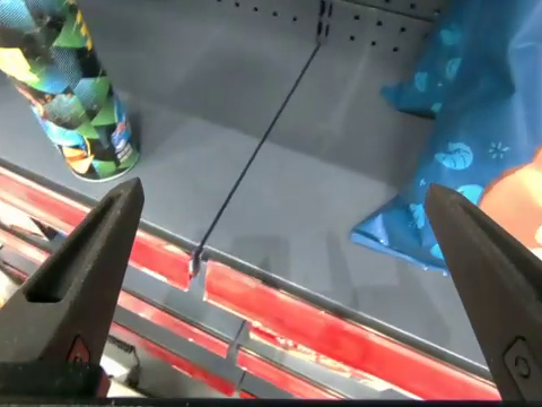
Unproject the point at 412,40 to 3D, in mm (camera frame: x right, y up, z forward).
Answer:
(143, 165, 378)

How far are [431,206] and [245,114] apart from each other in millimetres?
274

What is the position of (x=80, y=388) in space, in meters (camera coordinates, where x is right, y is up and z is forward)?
(-0.031, -0.031, 0.061)

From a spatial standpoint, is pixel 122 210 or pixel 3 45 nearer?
pixel 122 210

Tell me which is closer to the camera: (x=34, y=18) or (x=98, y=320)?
(x=98, y=320)

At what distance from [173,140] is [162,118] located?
0.033 m

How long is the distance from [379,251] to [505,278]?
21.2cm

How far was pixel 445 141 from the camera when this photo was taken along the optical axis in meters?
0.241

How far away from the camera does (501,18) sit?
0.699 ft

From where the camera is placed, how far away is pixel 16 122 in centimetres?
36.4

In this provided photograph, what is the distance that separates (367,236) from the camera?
29.1 cm

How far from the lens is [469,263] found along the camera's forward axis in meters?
0.098

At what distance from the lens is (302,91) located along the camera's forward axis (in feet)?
1.255

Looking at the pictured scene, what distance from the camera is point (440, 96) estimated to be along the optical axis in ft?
1.048

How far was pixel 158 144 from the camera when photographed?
13.68 inches

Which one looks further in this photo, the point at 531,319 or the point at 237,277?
the point at 237,277

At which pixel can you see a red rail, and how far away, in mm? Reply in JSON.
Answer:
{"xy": [296, 305], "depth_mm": 277}

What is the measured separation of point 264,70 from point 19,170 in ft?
0.847
